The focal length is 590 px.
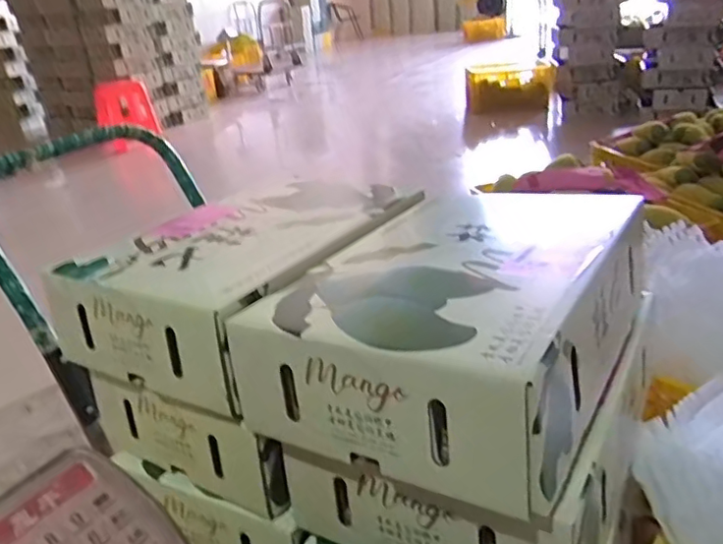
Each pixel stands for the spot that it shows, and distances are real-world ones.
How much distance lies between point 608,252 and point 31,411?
149.2 centimetres

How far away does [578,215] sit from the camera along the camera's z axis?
0.756 m

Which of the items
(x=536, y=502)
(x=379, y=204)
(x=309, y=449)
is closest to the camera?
(x=536, y=502)

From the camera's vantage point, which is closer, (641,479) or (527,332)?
(527,332)

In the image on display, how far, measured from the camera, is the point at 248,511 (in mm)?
637

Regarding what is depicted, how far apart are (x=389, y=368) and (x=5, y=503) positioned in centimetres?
30.3

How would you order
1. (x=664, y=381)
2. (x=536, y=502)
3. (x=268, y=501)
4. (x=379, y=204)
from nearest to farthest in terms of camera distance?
(x=536, y=502) → (x=268, y=501) → (x=379, y=204) → (x=664, y=381)

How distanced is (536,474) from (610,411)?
190 mm

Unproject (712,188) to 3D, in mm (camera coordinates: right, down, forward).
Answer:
(896, -213, 1481)

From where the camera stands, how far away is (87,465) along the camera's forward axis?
1.572 feet

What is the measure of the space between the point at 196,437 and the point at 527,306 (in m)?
0.386

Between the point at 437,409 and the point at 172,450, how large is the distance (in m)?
0.384

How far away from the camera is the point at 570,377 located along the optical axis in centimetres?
45.6

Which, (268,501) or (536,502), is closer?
(536,502)

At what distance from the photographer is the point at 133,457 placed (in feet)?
2.412

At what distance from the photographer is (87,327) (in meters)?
0.655

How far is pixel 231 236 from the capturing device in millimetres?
724

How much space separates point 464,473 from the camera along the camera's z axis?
43.6 cm

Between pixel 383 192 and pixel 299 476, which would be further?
pixel 383 192

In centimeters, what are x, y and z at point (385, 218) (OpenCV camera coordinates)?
(3.0, -6.7, 73.8)

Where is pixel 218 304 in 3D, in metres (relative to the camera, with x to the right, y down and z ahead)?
(-0.134, 0.030, 0.550)

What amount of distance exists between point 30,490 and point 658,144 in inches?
76.83

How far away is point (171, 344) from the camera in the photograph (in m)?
0.587
